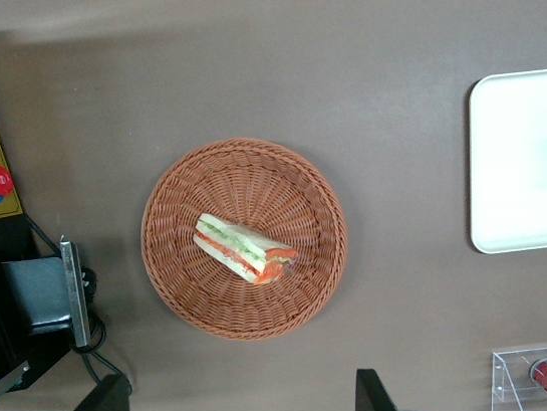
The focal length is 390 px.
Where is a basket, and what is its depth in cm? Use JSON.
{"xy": [244, 310], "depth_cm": 61.8}
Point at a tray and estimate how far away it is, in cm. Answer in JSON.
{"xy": [526, 201], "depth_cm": 60.6}
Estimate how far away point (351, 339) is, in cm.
65.5
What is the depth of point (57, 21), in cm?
54.1
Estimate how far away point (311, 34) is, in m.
0.550
